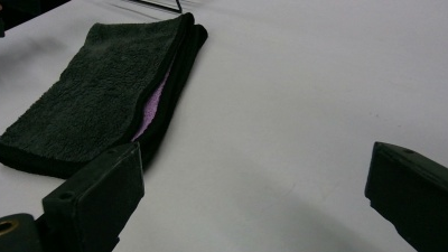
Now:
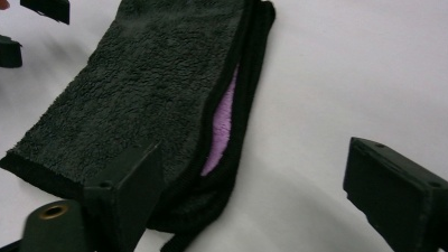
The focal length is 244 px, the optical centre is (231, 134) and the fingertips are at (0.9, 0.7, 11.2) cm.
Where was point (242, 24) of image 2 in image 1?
[175, 42]
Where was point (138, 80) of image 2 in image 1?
[95, 86]
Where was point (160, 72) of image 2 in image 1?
[113, 79]
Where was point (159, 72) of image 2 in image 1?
[112, 79]
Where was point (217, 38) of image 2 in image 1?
[156, 52]
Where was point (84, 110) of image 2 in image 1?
[53, 109]
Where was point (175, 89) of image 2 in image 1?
[121, 89]
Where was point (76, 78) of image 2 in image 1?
[49, 90]
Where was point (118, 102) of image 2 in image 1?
[79, 102]
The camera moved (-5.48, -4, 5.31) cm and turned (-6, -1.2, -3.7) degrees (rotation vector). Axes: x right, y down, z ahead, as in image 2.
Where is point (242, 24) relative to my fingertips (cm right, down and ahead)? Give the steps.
Match in image 1: (175, 42)
Lens distortion: small
Corrected for the turn = (175, 42) rotated by (6, 1.2, 3.7) degrees = (185, 9)
Disparity in x = 185 − 242 = -57 px
Pixels from centre = 185 − 231 = -46 px
Depth = (focal length × move right − pixels from centre × move ahead) / disparity = (244 × (-5.48) − (-46) × 5.31) / (-57) = (-1337.12 − (-244.26)) / (-57) = -1092.86 / (-57) = 19.2 cm
Right of the camera = (x − centre x) × depth / focal length = (242 − 231) × 19.2 / 244 = 0.9 cm
Down from the camera = (y − centre y) × depth / focal length = (24 − 134) × 19.2 / 244 = -8.7 cm
From the fingertips = (right, down, depth) − fingertips = (0.9, -8.7, 19.2) − (0.9, 0.7, 11.2) = (0.0, -9.4, 8.0) cm
If I closed now, would that point be between the fingertips? no
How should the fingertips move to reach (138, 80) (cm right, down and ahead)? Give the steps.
Match in image 1: (95, 86)
Lens distortion: small
Corrected for the turn = (95, 86) rotated by (6, 1.2, 3.7) degrees = (102, 51)
Disparity in x = 102 − 138 = -36 px
Pixels from centre = 102 − 231 = -129 px
Depth = (focal length × move right − pixels from centre × move ahead) / disparity = (244 × (-5.48) − (-129) × 5.31) / (-36) = (-1337.12 − (-684.99)) / (-36) = -652.13 / (-36) = 18.1 cm
Right of the camera = (x − centre x) × depth / focal length = (138 − 231) × 18.1 / 244 = -6.9 cm
Down from the camera = (y − centre y) × depth / focal length = (80 − 134) × 18.1 / 244 = -4.0 cm
From the fingertips = (right, down, depth) − fingertips = (-6.9, -4.0, 18.1) − (0.9, 0.7, 11.2) = (-7.8, -4.7, 6.9) cm
If I closed now, would that point be between the fingertips? no
